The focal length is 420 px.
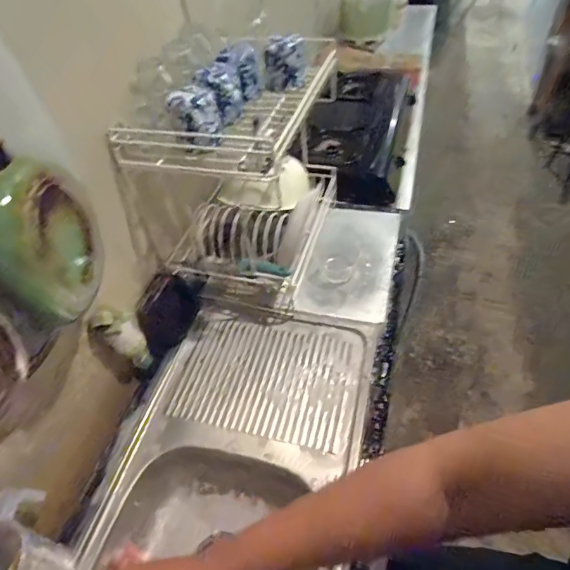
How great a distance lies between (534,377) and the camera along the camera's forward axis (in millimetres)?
1749

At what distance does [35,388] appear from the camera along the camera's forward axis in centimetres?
64.6

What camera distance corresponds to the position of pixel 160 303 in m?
0.877

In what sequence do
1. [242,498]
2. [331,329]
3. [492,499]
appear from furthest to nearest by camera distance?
[331,329] > [242,498] > [492,499]

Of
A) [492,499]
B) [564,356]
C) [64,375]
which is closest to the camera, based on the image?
[492,499]

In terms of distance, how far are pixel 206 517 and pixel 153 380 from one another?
283 mm

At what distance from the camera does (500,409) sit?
1.568 m

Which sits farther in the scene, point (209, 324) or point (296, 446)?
point (209, 324)

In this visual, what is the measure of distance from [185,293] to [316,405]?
369 mm

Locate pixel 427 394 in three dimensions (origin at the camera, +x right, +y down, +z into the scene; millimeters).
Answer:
(599, 463, 1759)

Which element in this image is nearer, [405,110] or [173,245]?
[173,245]

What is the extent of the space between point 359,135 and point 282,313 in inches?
27.78

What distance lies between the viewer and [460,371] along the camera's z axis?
5.787 feet

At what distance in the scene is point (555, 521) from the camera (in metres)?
0.334

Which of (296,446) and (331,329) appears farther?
(331,329)

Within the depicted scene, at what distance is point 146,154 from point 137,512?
0.662 m

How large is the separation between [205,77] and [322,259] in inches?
19.00

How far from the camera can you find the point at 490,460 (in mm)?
357

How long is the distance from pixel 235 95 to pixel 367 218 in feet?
1.777

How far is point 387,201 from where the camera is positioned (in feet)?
4.398

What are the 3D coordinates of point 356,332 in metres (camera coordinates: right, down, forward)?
(0.153, 0.102, 0.891)

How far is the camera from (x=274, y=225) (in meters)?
0.968

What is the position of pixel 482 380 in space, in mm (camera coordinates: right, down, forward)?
(832, 401, 1755)
